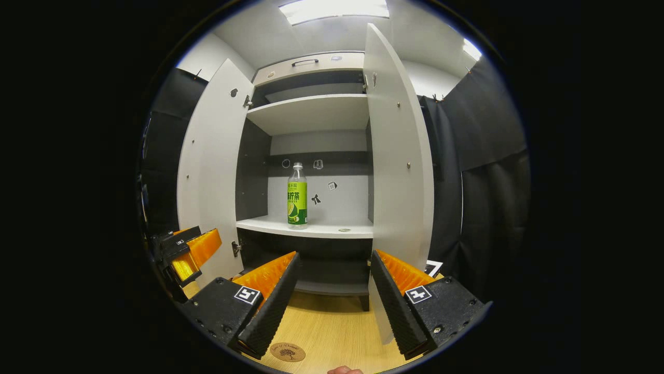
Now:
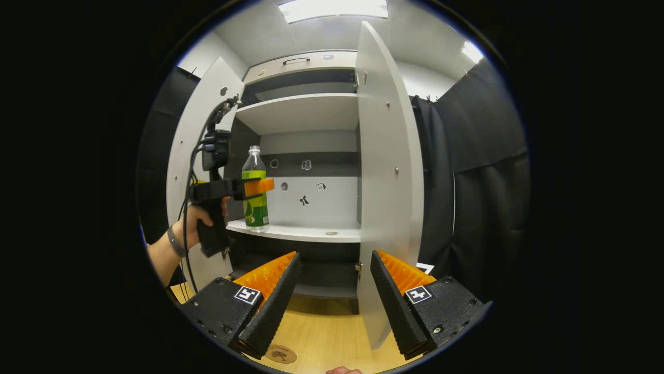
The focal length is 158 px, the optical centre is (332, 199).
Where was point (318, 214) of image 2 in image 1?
[330, 212]
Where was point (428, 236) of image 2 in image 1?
[438, 233]
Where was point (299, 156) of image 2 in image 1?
[310, 155]
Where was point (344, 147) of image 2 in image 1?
[355, 147]
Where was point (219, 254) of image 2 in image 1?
[230, 253]
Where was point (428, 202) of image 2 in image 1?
[437, 200]
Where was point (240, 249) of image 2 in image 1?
[255, 246]
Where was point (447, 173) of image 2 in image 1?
[456, 171]
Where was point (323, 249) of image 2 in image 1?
[335, 247]
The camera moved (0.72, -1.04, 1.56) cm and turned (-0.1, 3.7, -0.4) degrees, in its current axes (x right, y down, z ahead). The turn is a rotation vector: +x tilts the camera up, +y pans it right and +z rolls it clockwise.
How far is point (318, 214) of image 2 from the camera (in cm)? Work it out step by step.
Match in image 1: (330, 212)
Lens distortion: small
With the camera's turn undone = (330, 212) rotated by (0.1, -3.7, 0.4) degrees = (320, 212)
Parallax in x = 320 - 318 = 2 px, too small to triangulate
Depth by eye: about 77.6 cm
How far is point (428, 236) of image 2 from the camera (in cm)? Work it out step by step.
Match in image 1: (438, 233)
Lens distortion: too large to triangulate
Depth by eye: about 90.7 cm
